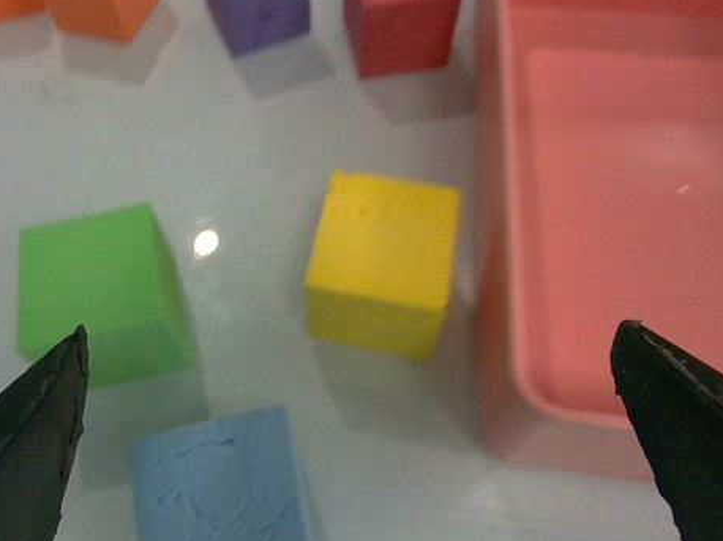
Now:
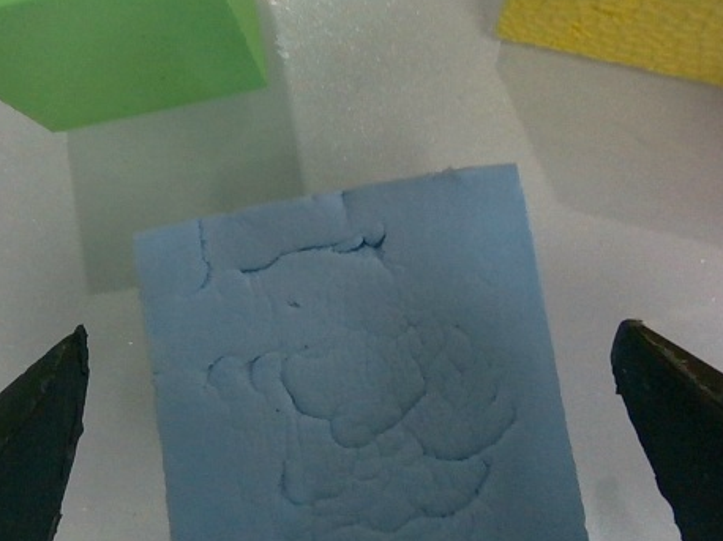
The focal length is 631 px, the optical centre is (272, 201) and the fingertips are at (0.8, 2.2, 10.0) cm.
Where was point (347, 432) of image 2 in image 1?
[217, 524]
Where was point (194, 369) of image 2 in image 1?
[153, 500]
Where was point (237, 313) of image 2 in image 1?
[172, 474]
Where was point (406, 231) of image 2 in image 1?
[242, 434]
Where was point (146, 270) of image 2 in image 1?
[133, 457]
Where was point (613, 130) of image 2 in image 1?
[371, 384]
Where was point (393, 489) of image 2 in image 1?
out of view
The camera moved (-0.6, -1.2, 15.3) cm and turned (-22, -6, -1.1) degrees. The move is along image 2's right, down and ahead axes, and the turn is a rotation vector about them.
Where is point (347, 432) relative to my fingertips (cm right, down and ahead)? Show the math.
Same point in image 1: (217, 524)
Lens distortion: small
With the camera's turn undone = (217, 524) rotated by (22, 6, 1.1) degrees = (283, 256)
Disparity in y = 256 - 432 = -176 px
Pixels from centre = 256 - 201 = 55 px
Depth = (focal length * move down - pixels from centre * move ahead) / disparity = (631 * (-1.2) - 55 * 15.3) / (-176) = (-757.2 - 841.5) / (-176) = -1598.7 / (-176) = 9.1 cm
Right of the camera = (x - centre x) * depth / focal length = (347 - 272) * 9.1 / 631 = 1.1 cm
Down from the camera = (y - centre y) * depth / focal length = (432 - 201) * 9.1 / 631 = 3.3 cm
From the fingertips = (right, down, depth) - fingertips = (1.1, 3.3, 9.1) - (0.8, 2.2, 10.0) = (0.3, 1.1, -0.9) cm
Would the fingertips close on that exact spot? yes
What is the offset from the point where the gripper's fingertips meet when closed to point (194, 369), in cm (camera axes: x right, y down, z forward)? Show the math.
Same point in image 1: (153, 500)
Lens distortion: small
With the camera's turn undone = (153, 500) rotated by (22, 6, 1.1) degrees = (226, 234)
Disparity in y = 234 - 369 = -135 px
Pixels from centre = 234 - 201 = 33 px
Depth = (focal length * move down - pixels from centre * move ahead) / disparity = (631 * (-1.2) - 33 * 15.3) / (-135) = (-757.2 - 504.9) / (-135) = -1262.1 / (-135) = 9.3 cm
Right of the camera = (x - centre x) * depth / focal length = (194 - 272) * 9.3 / 631 = -1.1 cm
Down from the camera = (y - centre y) * depth / focal length = (369 - 201) * 9.3 / 631 = 2.5 cm
From the fingertips = (right, down, depth) - fingertips = (-1.1, 2.5, 9.3) - (0.8, 2.2, 10.0) = (-1.9, 0.3, -0.7) cm
Would the fingertips close on that exact spot? yes
